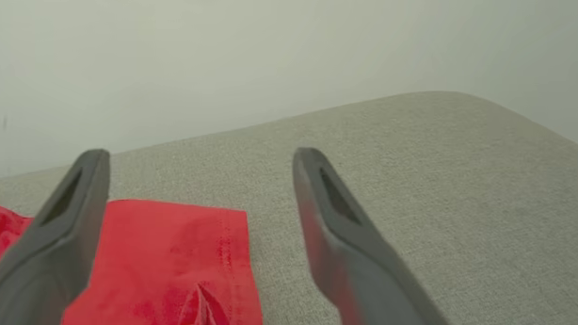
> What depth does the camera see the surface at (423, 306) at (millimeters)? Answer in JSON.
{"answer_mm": 73}
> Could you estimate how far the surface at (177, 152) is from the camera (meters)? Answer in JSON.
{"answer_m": 0.449}
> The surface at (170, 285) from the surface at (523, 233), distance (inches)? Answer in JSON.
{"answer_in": 8.7}
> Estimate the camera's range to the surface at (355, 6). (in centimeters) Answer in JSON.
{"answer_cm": 63.4}
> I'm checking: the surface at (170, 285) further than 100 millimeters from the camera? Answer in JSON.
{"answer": true}
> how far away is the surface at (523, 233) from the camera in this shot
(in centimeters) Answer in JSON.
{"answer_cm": 31.9}
